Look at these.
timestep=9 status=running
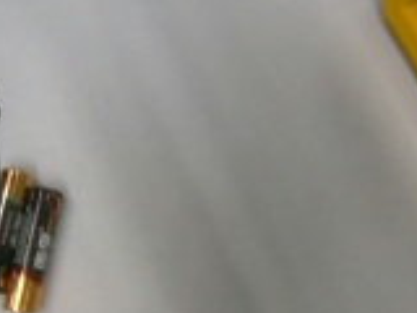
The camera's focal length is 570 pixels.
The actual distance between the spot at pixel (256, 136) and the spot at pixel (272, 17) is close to 64 mm.
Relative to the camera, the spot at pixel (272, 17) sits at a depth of 282 mm.
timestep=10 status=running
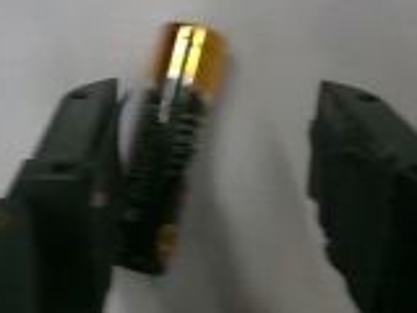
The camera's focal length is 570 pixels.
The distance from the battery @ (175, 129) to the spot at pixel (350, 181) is 38 mm.
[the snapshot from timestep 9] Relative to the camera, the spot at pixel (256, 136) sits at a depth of 265 mm.
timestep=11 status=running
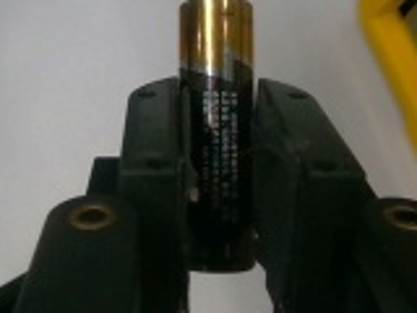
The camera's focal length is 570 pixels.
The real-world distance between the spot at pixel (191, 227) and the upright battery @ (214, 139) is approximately 16 mm.
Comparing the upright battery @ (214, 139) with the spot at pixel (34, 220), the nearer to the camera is the upright battery @ (214, 139).
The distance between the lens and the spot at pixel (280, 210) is 84 mm.
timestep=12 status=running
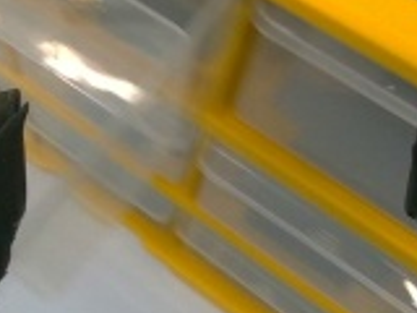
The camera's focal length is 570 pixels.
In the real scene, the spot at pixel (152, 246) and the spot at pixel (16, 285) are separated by 97 mm, point to point.
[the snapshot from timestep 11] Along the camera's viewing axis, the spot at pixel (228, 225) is 98 mm out.
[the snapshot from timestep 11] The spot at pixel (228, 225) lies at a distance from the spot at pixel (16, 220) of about 226 mm.
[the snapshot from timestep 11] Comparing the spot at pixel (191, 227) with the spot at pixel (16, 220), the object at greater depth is the spot at pixel (16, 220).
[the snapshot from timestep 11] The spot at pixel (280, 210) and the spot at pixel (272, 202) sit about 4 mm from each other.
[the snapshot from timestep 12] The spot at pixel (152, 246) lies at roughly 390 mm from the camera.
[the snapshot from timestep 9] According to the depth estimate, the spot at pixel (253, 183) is 259 mm from the camera.
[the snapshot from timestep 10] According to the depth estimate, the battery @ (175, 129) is 111 mm from the camera.
